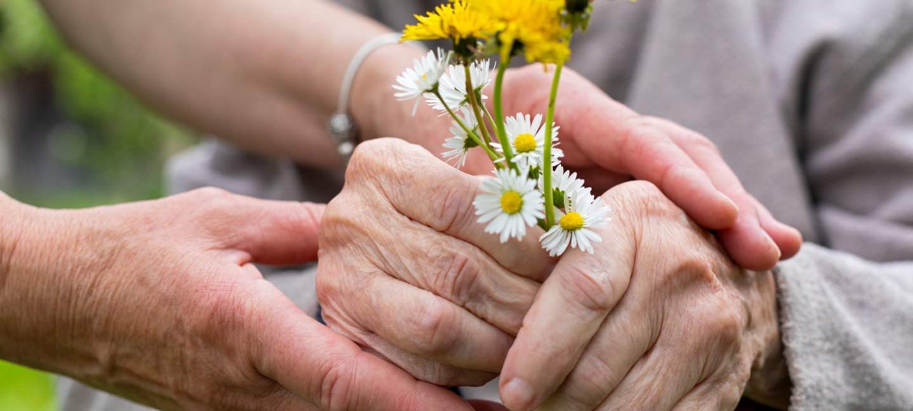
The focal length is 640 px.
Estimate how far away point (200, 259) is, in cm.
16.5
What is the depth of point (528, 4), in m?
0.110
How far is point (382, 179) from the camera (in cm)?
15.4
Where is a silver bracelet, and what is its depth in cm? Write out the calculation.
Location: (342, 114)
Opposite edges: (342, 167), (380, 35)
Size in the image = sqrt((380 - 342)^2 + (167 - 35)^2) = 137 px
True size ≈ 5.2 cm
Depth = focal length * true size / size in the image = 640 * 5.2 / 137 = 24.3 cm
